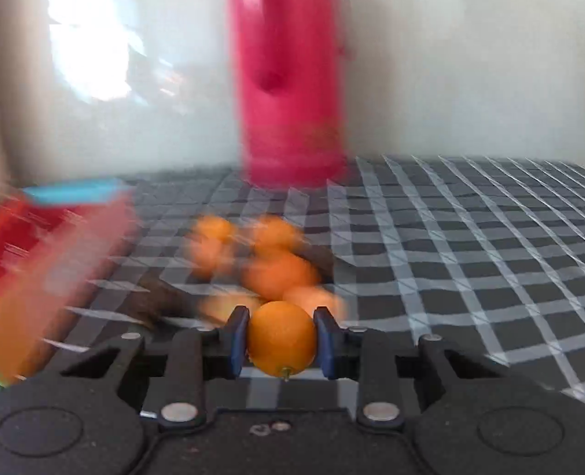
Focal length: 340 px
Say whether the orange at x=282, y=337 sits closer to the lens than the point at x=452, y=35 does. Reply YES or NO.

YES

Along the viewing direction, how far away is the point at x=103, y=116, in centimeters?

53.4 cm

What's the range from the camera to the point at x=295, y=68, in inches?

14.1 in

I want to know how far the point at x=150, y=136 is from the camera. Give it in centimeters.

54.8 cm

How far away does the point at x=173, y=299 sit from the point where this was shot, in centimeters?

22.3 cm

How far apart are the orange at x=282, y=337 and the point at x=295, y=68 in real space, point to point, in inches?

13.1 in

